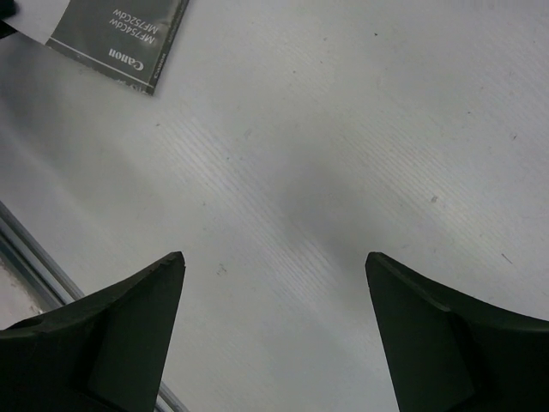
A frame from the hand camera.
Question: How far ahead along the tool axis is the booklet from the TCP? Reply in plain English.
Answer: The booklet: 201 millimetres.

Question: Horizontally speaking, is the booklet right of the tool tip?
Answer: No

